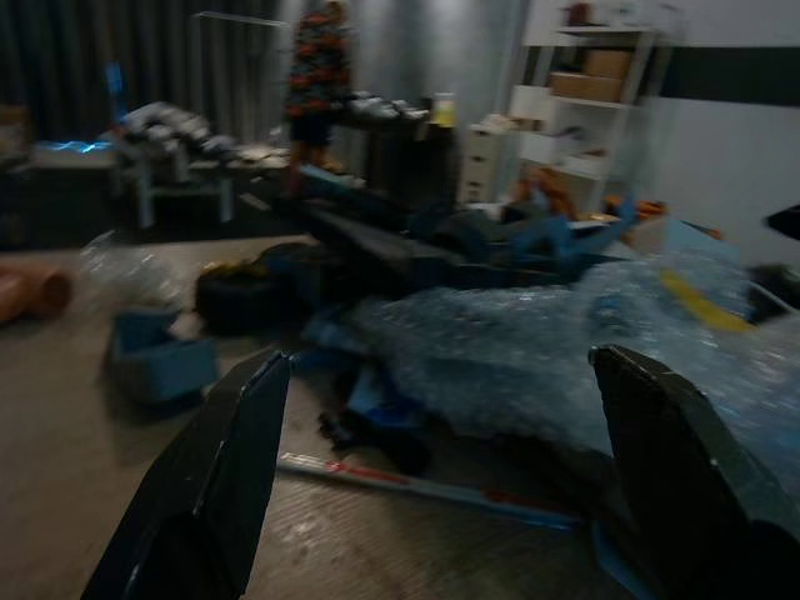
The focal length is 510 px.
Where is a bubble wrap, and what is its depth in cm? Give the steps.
Position in the image: (493, 359)
Endpoints: (568, 443), (601, 265)
Size in pixels = √((601 − 568)² + (443 − 265)²) = 181 px
Actual size ≈ 8.2 cm
Distance = focal length × actual size ÷ size in pixels = 510 × 8.2 ÷ 181 = 23.1 cm
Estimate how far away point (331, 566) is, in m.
0.228
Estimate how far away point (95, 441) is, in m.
0.285
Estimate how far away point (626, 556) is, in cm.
24.2
